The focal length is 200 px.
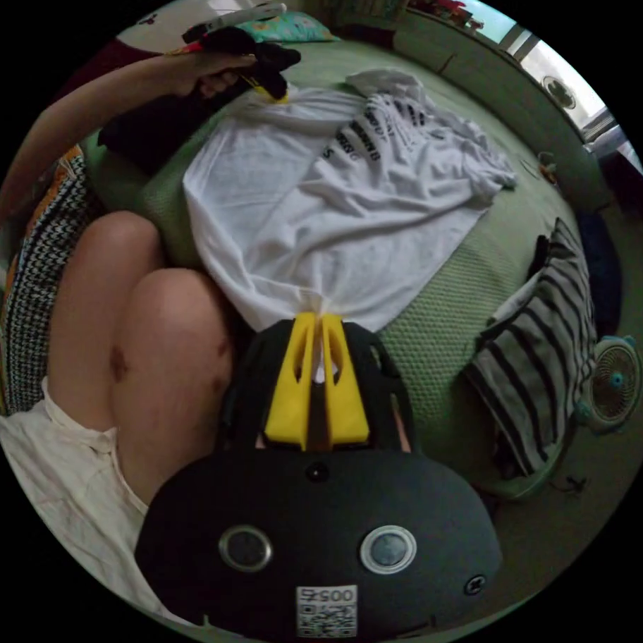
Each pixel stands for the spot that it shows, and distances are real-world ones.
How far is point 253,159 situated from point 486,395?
1.408 ft

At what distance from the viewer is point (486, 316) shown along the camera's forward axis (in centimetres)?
19.6

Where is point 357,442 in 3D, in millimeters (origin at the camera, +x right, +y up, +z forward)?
(12, -42, 60)

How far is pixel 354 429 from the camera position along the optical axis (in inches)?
2.42

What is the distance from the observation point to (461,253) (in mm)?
219

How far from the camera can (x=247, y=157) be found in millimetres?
211

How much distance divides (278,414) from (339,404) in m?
0.023

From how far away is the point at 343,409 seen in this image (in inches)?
2.66

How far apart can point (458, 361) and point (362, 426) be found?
19.3 centimetres

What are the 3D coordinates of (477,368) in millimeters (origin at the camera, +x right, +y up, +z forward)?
(181, -54, 181)

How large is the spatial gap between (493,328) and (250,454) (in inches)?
10.41

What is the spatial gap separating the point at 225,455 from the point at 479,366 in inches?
9.86

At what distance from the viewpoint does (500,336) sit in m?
0.174

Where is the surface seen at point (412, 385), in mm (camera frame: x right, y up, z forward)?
(98, -69, 193)

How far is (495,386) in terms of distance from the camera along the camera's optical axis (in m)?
0.168

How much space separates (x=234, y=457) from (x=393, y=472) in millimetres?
46

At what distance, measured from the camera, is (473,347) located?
19.1 centimetres

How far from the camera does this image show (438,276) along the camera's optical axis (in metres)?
0.213
